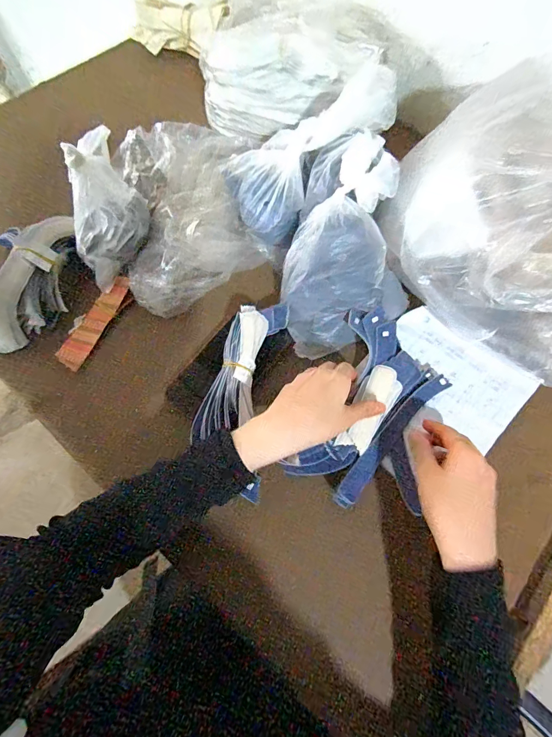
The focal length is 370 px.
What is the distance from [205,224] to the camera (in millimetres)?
470

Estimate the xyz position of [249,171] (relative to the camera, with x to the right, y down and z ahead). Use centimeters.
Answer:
(-3.3, -24.3, 45.7)

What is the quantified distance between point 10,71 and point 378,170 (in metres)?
1.535

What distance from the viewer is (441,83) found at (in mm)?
539

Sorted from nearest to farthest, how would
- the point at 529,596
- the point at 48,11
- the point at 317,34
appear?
1. the point at 529,596
2. the point at 317,34
3. the point at 48,11

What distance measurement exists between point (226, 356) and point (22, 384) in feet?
0.808

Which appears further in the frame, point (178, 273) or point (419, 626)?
point (178, 273)

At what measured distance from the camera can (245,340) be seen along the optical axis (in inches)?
15.90

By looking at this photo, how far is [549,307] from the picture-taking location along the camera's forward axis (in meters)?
0.353

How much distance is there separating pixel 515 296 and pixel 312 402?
0.733 ft

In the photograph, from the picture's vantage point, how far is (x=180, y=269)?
0.430 m

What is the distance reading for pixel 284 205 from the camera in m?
0.448

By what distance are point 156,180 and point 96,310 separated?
0.647 ft

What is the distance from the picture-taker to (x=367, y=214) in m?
0.390

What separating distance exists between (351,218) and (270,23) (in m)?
0.343

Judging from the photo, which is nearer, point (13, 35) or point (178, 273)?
point (178, 273)

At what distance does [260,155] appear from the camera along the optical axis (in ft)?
1.471

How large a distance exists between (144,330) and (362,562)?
1.182 ft

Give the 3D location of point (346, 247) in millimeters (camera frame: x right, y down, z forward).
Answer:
(74, -127, 386)

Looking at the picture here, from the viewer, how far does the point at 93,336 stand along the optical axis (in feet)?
1.459

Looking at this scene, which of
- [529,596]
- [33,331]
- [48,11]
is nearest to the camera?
[529,596]

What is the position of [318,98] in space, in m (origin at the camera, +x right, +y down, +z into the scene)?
(0.058, -0.370, 0.507)

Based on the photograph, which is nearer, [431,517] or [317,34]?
[431,517]
